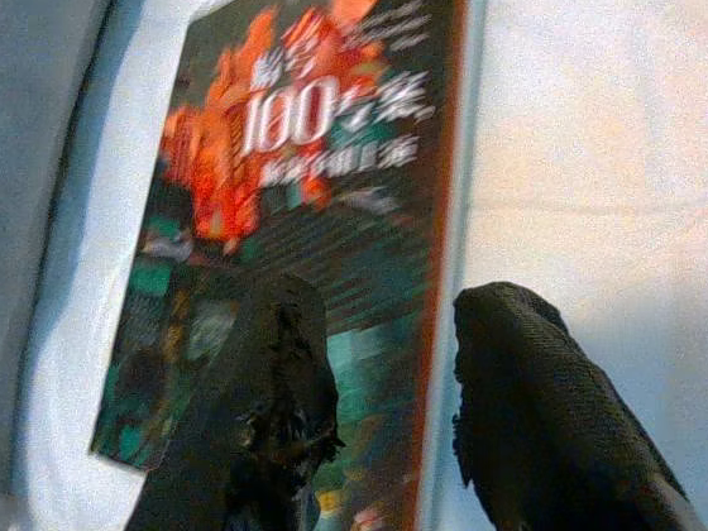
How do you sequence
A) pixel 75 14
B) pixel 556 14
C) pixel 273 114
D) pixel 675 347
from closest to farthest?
pixel 675 347
pixel 556 14
pixel 273 114
pixel 75 14

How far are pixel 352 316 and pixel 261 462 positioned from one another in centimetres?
10.9

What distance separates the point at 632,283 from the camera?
0.146 meters

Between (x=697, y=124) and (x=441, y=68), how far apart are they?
3.02 inches

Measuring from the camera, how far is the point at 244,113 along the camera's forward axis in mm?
227

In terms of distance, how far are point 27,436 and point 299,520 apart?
26.6cm

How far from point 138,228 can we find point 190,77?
0.084m

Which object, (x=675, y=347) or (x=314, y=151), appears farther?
(x=314, y=151)

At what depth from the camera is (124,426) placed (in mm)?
230

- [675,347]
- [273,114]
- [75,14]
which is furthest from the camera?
[75,14]

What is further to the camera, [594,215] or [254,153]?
[254,153]

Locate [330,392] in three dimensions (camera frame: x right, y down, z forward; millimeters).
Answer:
(-4, 22, 88)

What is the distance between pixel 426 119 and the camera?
0.551 ft

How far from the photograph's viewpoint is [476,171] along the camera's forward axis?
0.179m

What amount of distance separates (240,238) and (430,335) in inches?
3.87

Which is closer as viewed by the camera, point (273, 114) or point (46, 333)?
point (273, 114)

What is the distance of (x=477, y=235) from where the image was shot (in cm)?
17.4

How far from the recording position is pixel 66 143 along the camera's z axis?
28.2 centimetres

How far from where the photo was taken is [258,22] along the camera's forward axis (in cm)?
23.4

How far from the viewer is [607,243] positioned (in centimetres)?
15.2

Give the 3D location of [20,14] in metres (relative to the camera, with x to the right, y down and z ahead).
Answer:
(-0.162, -0.122, 0.246)

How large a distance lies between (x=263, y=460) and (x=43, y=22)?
28.1cm

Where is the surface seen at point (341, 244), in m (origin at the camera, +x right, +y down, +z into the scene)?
(-0.004, -0.007, 0.179)
